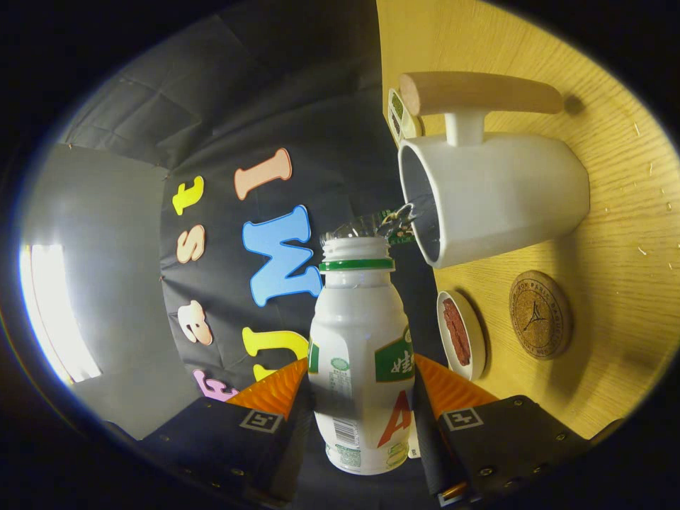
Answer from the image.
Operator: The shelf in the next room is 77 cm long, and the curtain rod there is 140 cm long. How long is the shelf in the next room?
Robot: 77 cm
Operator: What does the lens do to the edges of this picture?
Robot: The wide fisheye lens bends the scene and leaves the corners dark.
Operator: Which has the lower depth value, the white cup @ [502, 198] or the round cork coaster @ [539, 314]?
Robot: The white cup is closest.
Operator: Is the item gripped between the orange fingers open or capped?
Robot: It is open, with no cap on its mouth.
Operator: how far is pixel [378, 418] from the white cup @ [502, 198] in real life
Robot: Just about 5.0 in.
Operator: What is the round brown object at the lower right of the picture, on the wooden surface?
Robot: It is a round cork coaster with a dark printed design.
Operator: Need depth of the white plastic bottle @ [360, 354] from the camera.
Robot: It's roughly 3.6 in from the lens.
